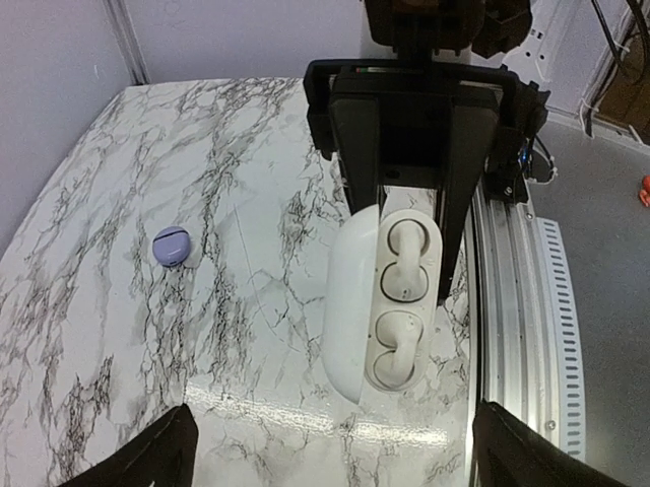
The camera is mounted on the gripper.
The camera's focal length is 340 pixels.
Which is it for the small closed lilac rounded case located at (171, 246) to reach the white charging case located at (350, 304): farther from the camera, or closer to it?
closer

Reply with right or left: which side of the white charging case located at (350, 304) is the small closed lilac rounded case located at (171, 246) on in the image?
left

